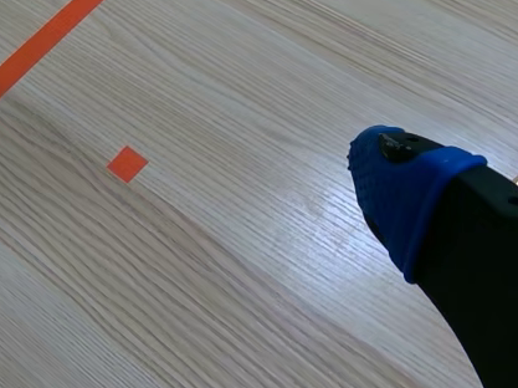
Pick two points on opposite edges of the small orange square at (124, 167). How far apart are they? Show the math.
True size ≈ 2.1 cm
Opposite edges: (116, 176), (137, 153)
Size in the image = sqrt((137 - 116)^2 + (176 - 153)^2) = 31 px
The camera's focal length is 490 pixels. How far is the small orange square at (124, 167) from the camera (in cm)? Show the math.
Depth = focal length * true size / size in the image = 490 * 2.1 / 31 = 33.2 cm
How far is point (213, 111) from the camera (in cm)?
34.9
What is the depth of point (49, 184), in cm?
32.6
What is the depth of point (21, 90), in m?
0.358
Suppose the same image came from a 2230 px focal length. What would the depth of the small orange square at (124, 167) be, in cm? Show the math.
Depth = focal length * true size / size in the image = 2230 * 2.1 / 31 = 151.1 cm
